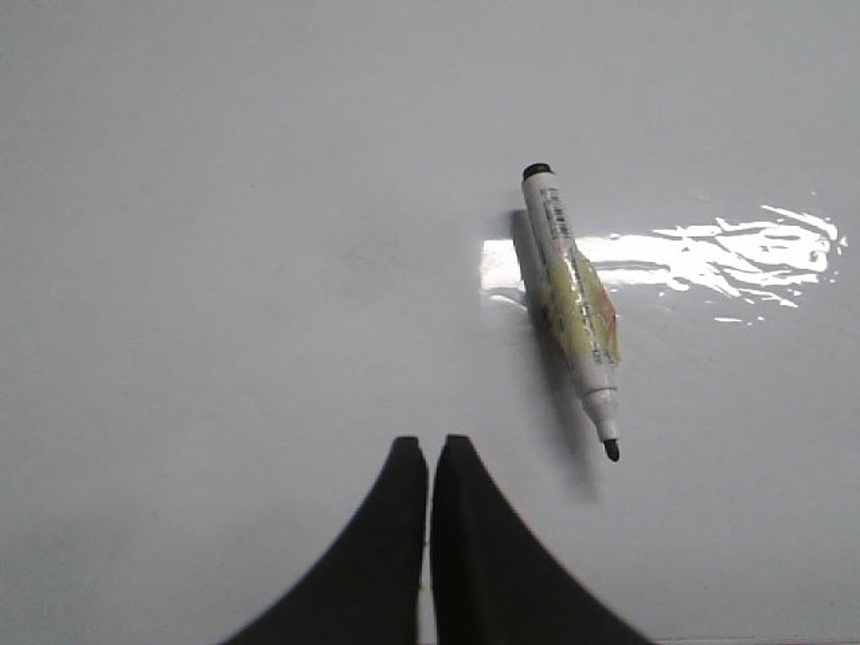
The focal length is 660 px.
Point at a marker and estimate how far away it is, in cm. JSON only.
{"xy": [578, 308], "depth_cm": 26.3}
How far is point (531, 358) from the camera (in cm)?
28.4
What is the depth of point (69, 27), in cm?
36.2
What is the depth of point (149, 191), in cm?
31.8
